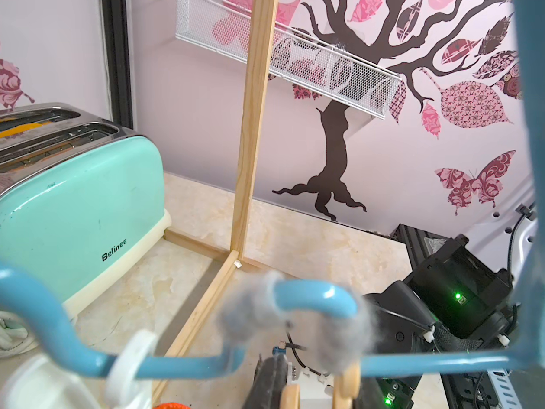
Measured from the camera, the closer of pixel (367, 370) and pixel (136, 277) is pixel (367, 370).
From the camera, pixel (378, 167) is more distant than pixel (305, 1) by 0.139 metres.
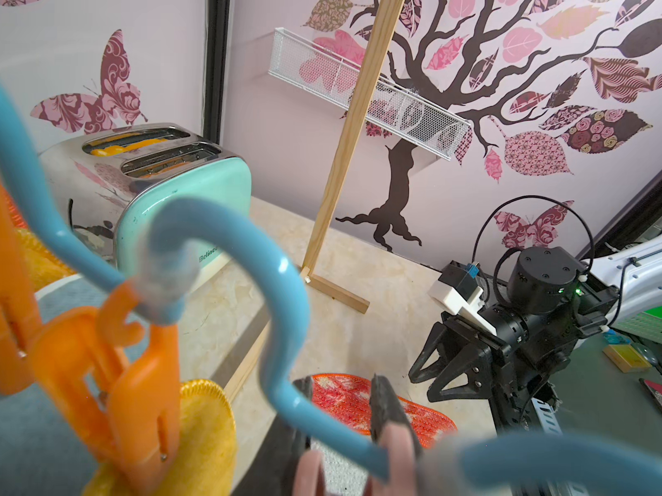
Measured from the camera, the closer of pixel (408, 148) and pixel (237, 399) is pixel (237, 399).
